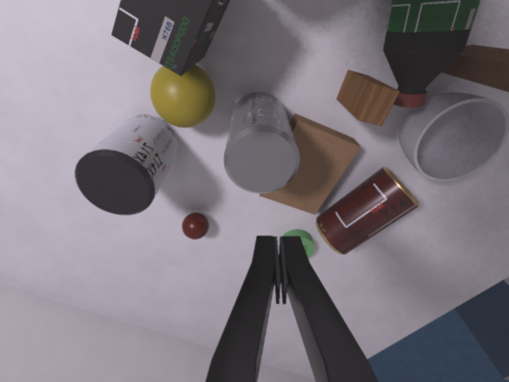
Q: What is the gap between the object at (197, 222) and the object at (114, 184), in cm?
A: 7.6
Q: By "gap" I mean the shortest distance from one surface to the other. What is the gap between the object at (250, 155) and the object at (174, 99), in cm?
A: 2.2
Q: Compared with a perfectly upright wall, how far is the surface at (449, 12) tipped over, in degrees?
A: 84
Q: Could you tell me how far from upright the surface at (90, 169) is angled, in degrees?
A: 90
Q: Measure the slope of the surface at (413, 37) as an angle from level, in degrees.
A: 43
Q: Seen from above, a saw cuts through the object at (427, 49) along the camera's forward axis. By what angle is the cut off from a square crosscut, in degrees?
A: 87
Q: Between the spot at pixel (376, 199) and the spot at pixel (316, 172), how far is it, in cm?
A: 8.1
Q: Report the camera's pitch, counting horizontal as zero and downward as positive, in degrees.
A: 57
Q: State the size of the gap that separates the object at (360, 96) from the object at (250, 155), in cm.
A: 6.2
